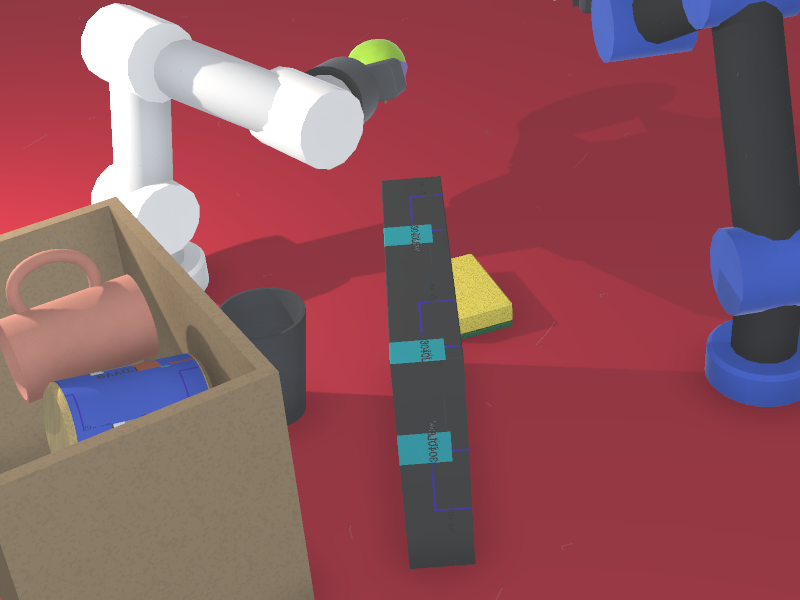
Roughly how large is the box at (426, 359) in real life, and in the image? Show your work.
Actual span ≈ 32.6 cm
Edge pixels: (412, 178), (442, 566)
Apparent span = √((442 - 412)² + (566 - 178)²) = 389 px
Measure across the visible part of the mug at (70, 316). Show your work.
Actual span ≈ 9.6 cm
Edge pixels: (45, 251), (92, 372)
Apparent span = √((92 - 45)² + (372 - 251)²) = 130 px
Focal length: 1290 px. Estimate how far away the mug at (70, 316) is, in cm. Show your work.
Distance from the camera = focal length × actual span / apparent span = 1290 × 9.6 / 130 = 95.3 cm
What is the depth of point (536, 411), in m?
1.144
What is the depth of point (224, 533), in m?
0.893
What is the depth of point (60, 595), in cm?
84.0
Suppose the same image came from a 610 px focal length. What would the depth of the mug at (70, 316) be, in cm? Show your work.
Distance from the camera = focal length × actual span / apparent span = 610 × 9.6 / 130 = 45.0 cm
